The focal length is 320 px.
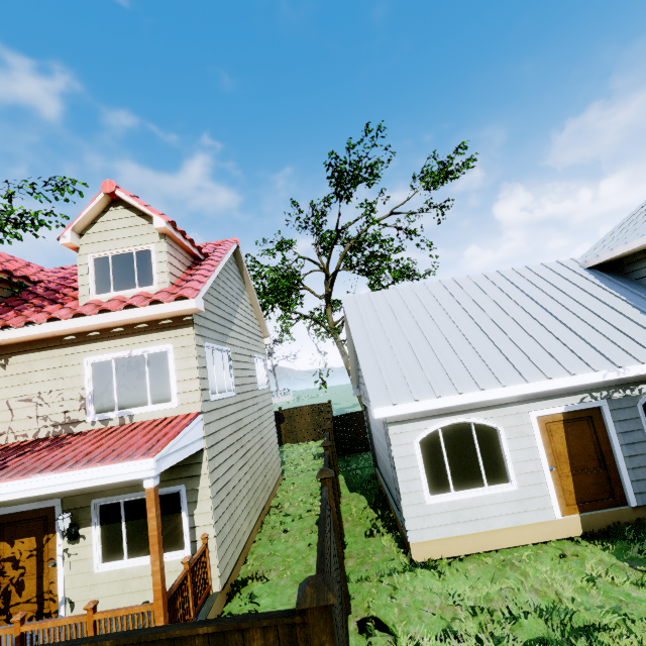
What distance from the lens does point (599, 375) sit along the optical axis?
682cm

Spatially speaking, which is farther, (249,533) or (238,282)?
(238,282)

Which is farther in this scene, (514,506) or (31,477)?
(514,506)

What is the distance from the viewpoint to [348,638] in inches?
203

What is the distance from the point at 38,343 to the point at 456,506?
995 centimetres

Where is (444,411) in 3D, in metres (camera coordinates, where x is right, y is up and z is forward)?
(2.73, -1.98, 7.25)

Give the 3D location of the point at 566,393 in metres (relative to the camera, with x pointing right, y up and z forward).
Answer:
(5.47, -1.57, 7.25)

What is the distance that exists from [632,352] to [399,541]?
676cm

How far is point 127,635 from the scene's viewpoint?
2865mm

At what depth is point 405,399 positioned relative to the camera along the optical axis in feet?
22.7

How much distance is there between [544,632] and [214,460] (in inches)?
254

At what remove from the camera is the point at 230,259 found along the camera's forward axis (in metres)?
11.5

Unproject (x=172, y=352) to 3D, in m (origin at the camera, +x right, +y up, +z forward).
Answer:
(-3.37, -0.66, 7.21)

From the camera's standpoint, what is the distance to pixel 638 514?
22.5ft

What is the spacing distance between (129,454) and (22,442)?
12.3ft

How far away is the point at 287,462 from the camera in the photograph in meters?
17.0

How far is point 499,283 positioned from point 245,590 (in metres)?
10.6

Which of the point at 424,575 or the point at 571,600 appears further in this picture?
the point at 424,575

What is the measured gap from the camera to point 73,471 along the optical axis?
4.93 meters

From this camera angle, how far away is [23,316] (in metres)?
7.21

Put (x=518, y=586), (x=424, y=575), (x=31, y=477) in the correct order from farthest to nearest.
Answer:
(x=424, y=575), (x=518, y=586), (x=31, y=477)

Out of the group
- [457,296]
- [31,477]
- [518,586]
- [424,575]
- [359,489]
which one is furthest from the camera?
[359,489]

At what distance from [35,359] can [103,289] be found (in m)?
2.13
